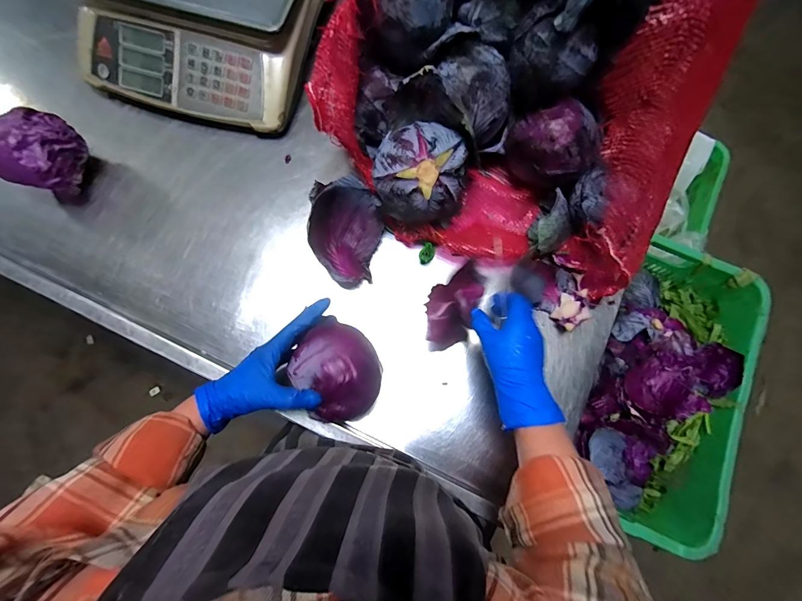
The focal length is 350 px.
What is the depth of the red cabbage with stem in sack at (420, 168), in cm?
49.3
